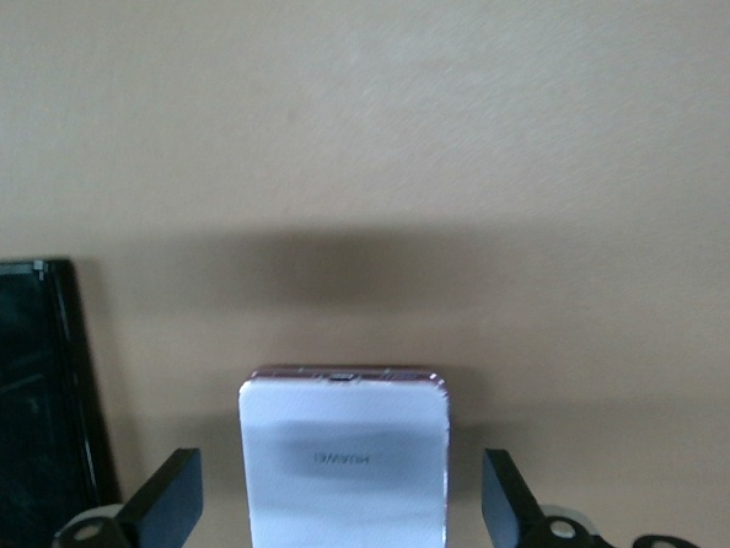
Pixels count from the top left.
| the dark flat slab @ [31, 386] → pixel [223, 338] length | 7.3 centimetres |
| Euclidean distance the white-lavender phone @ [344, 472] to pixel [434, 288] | 7.4 centimetres |
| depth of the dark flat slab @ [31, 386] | 17.7 centimetres |
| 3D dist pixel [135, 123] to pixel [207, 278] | 5.9 centimetres |
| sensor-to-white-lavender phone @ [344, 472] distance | 17.1 centimetres |
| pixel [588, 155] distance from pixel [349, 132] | 8.1 centimetres |
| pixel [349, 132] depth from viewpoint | 16.2 centimetres |
